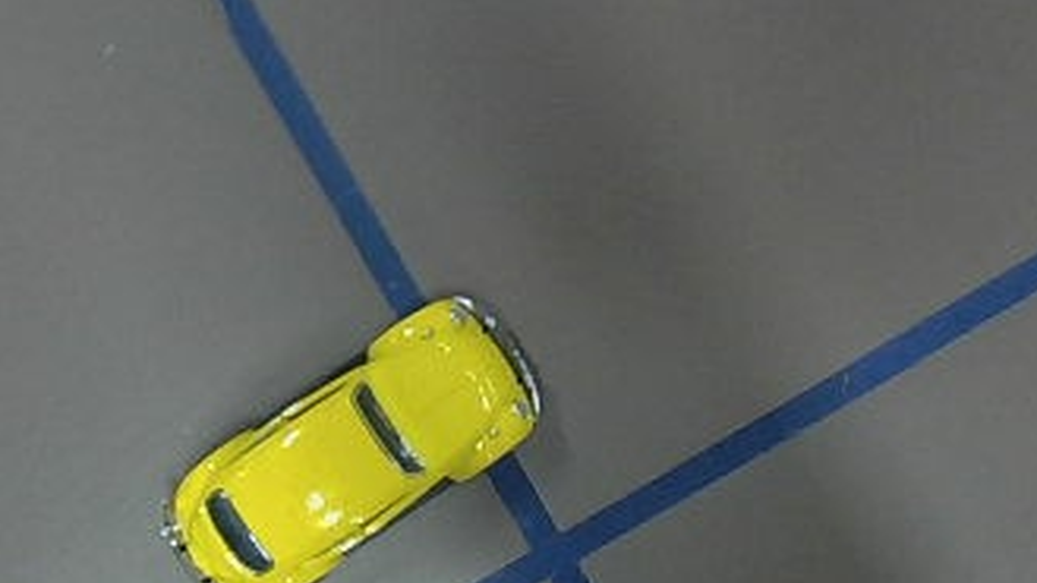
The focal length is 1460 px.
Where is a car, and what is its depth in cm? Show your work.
Pixel: (436, 401)
Edge pixels: (186, 572), (515, 344)
Size in pixels = sqrt((515 - 186)^2 + (572 - 344)^2) = 400 px
Real size ≈ 11.5 cm
Distance from the camera = focal length * real size / size in pixels = 1460 * 11.5 / 400 = 42.0 cm
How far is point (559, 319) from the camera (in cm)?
42.1
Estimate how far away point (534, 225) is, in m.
0.418
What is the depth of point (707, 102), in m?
0.415
